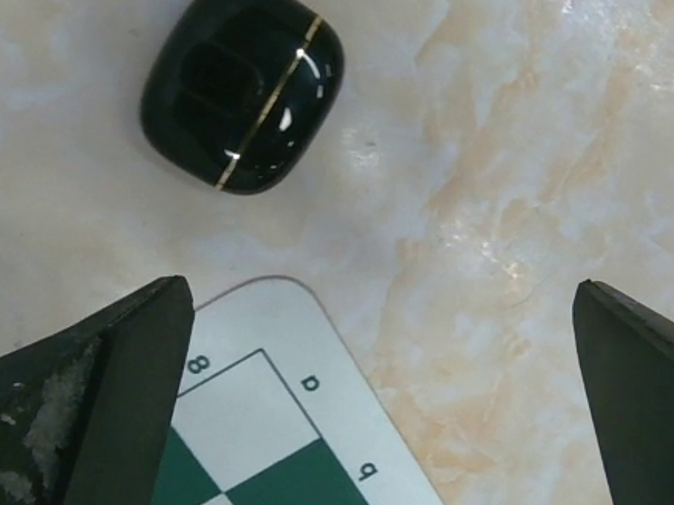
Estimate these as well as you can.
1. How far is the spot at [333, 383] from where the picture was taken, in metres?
~0.217 m
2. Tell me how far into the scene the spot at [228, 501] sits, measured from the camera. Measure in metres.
~0.225 m
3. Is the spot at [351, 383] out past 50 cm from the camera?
No
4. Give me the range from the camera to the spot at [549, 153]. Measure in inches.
~8.0 in
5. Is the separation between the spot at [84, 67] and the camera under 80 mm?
No
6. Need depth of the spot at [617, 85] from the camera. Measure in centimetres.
~19.8 cm
